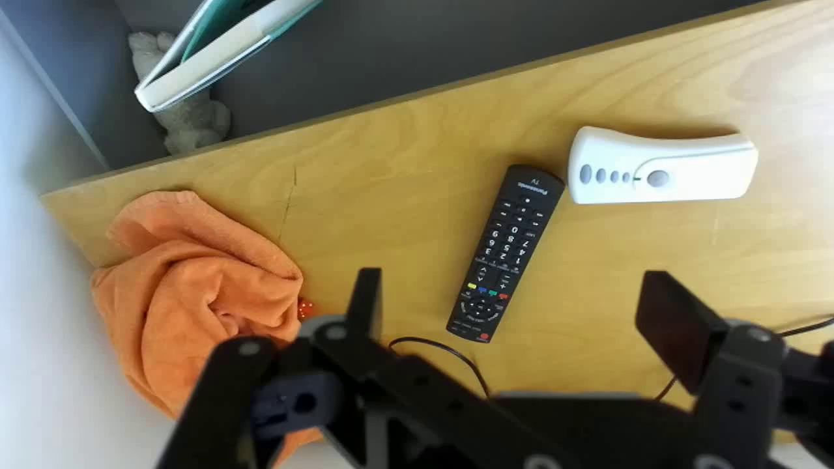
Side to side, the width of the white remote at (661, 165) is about 4.8 centimetres.
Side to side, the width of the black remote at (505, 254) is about 4.8 centimetres.
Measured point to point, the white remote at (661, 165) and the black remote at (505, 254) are 14.8 centimetres apart.
